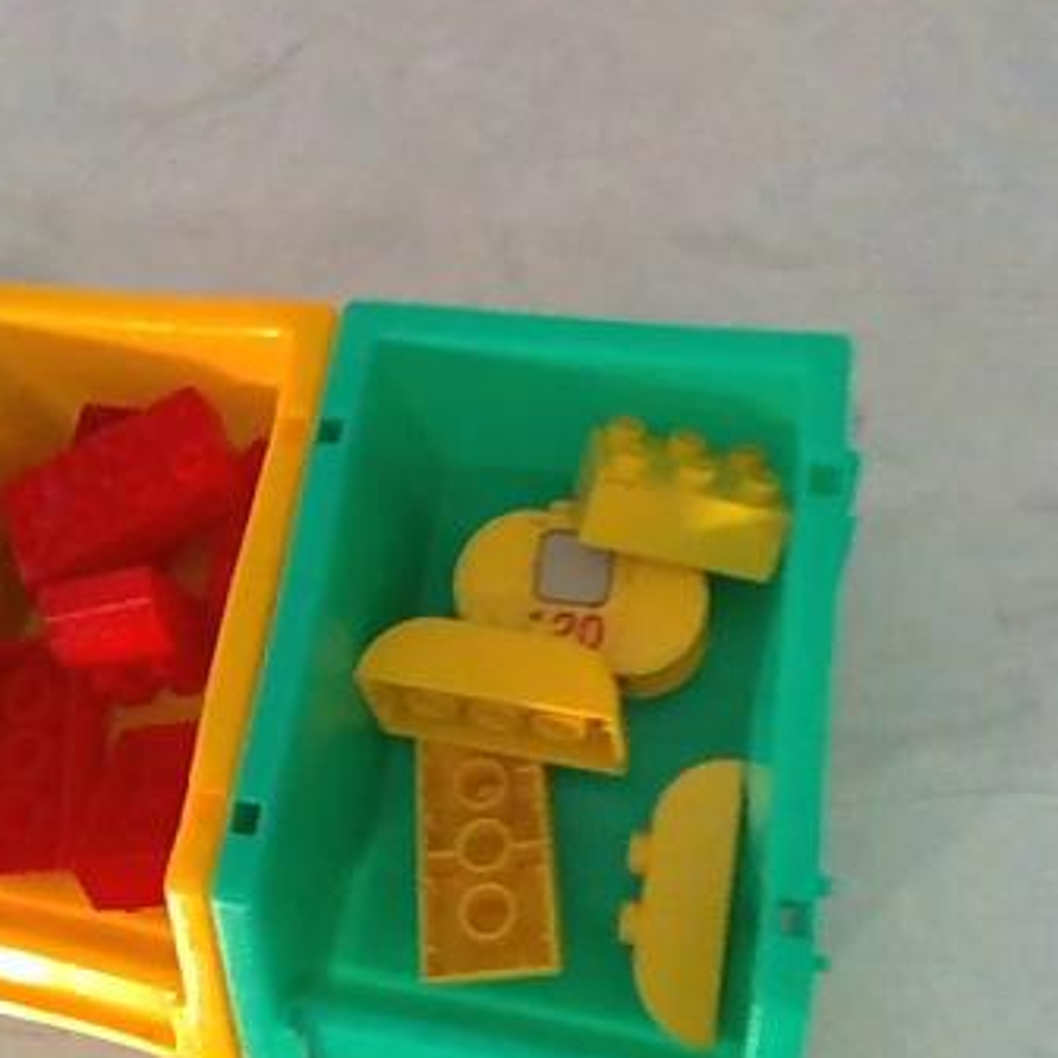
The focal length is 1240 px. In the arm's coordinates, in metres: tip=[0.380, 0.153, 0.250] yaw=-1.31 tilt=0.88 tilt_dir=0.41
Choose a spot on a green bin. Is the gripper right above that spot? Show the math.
Green bin: at (297, 750)
Where the gripper would land: (644, 977)
Error right in the image ≈ -0.070 m
Error up in the image ≈ 0.045 m
Image right, in the arm's axes = (cos(yaw), sin(yaw)) = (cos(-1.31), sin(-1.31)) = (0.258, -0.966)
Image up, in the arm's axes = (-sin(yaw), cos(yaw)) = (0.966, 0.258)
Move = error right × image right + error up × image up = -0.070 × (0.258, -0.966) + 0.045 × (0.966, 0.258) = (0.025, 0.079) m
Goal = tip + move = (0.380, 0.153) + (0.025, 0.079) = (0.405, 0.232) m
Length of the move = √(0.025² + 0.079²) = 0.083 m
Lined up (within 0.02 m)? 0.083 ≥ 0.02, so no
